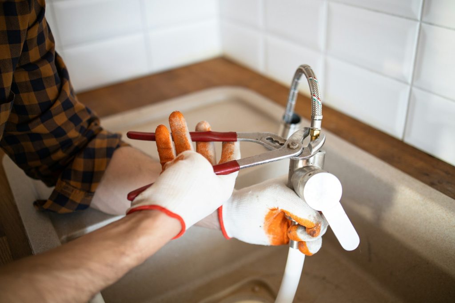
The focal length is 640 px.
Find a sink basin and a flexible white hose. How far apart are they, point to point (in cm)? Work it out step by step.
Sink basin: at (258, 271), depth ≈ 99.7 cm
Flexible white hose: at (290, 277), depth ≈ 83.8 cm
Difference across the image ≈ 4.2 cm
Depth difference = 99.7 − 83.8 = 15.9 cm
Distance = √(difference across the image² + depth difference²) = √(4.2² + 15.9²) = 16.4 cm
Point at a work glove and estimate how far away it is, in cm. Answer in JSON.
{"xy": [186, 177], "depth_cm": 69.9}
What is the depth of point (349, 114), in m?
1.102
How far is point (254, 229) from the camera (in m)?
0.851
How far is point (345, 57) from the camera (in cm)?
106.1
